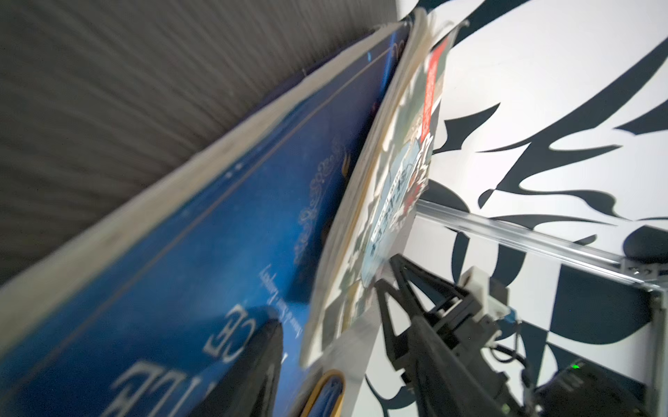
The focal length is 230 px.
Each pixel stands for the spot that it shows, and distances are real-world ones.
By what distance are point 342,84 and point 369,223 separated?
0.220ft

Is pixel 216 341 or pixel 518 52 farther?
pixel 518 52

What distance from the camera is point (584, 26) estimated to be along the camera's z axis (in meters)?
0.16

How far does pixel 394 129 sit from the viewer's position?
0.369ft

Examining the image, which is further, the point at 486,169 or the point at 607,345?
the point at 607,345

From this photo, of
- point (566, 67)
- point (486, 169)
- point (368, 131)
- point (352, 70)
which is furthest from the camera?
point (486, 169)

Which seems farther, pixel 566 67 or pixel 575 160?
pixel 575 160

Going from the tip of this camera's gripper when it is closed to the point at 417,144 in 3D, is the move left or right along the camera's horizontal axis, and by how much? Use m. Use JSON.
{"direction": "right", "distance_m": 0.057}

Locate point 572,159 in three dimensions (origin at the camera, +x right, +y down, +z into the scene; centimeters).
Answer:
(27.2, -4.4, 27.5)

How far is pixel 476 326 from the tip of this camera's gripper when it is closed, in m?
0.17

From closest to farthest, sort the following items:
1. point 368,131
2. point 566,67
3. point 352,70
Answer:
point 352,70
point 368,131
point 566,67

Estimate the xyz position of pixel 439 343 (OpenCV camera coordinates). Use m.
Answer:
(0.034, 0.047, 0.081)

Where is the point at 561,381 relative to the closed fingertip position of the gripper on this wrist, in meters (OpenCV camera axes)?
(0.168, 0.080, 0.084)

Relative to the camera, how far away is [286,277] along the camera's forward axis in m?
0.09

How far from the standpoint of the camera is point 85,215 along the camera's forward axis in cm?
4.4

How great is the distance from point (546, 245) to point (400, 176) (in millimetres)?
504

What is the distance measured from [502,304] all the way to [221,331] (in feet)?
0.96

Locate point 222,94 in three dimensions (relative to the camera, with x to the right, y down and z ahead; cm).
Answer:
(-3.2, -2.6, 6.2)

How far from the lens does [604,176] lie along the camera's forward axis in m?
0.28

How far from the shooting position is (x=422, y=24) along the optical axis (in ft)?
0.36

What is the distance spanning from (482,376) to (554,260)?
17.44 inches

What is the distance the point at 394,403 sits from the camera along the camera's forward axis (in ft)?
1.60

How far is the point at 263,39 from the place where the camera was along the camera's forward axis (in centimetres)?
6.8

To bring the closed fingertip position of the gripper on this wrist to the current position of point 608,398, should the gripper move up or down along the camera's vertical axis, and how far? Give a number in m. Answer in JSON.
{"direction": "down", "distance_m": 0.074}

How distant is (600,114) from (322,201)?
282mm

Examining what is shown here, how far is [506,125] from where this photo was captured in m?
0.27

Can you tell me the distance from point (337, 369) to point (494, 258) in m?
0.43
